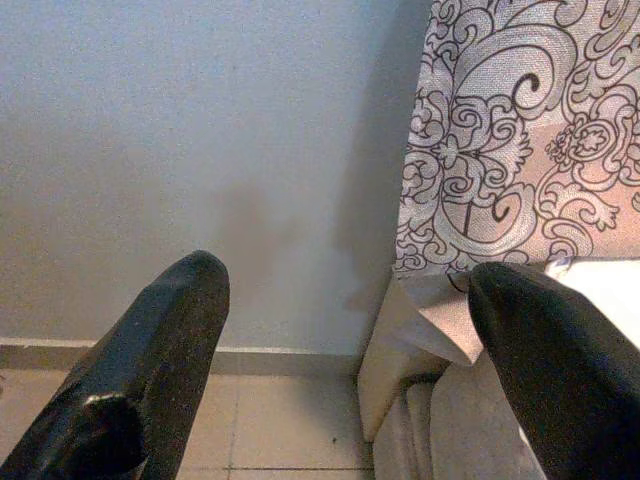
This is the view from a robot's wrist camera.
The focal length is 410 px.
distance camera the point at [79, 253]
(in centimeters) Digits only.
59.8
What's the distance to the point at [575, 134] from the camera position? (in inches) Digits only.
12.0
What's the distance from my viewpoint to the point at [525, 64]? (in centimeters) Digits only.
26.9
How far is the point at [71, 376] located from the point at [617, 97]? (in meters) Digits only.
0.367
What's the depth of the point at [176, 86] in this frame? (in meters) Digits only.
0.430
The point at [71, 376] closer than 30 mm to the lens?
No
